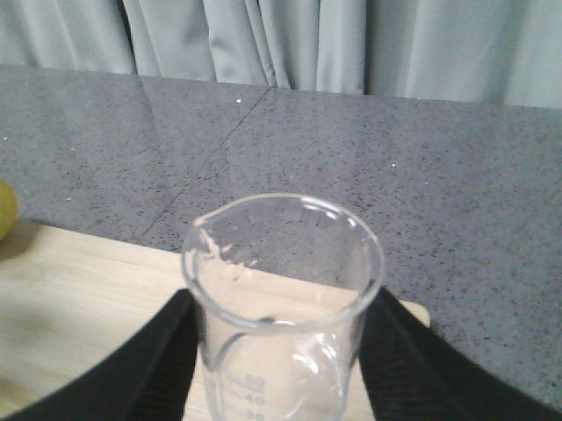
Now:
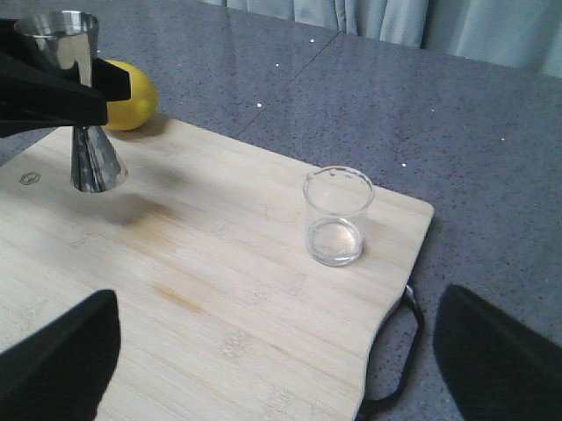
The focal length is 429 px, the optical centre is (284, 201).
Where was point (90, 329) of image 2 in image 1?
on the gripper
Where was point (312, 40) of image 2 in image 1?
[238, 101]
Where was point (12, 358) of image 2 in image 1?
on the gripper
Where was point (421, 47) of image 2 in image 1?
[365, 93]
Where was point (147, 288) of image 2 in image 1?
out of view
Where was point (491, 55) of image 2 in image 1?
[445, 92]
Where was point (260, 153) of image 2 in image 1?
[170, 261]
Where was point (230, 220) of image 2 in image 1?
hidden
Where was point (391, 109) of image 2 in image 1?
[342, 170]
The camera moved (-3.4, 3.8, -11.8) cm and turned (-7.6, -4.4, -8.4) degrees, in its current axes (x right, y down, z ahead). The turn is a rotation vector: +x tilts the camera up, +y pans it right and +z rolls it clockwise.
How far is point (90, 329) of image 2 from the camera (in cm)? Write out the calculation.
Match in image 1: it moves with the camera, so can't triangulate
Depth by eye: about 9.8 cm
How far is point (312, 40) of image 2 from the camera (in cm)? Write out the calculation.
Match in image 1: (238, 101)
Lens distortion: small
With the camera's turn undone = (238, 101) rotated by (7.6, 4.4, 8.4) degrees = (290, 36)
Parallax in x = 290 - 312 = -22 px
Pixels from centre = 290 - 284 = 6 px
Depth = (focal length * move right - pixels from centre * move ahead) / parallax = (429 * (-3.4) - 6 * (-11.8)) / (-22) = (-1458.6 - (-70.8)) / (-22) = -1387.8 / (-22) = 63.1 cm
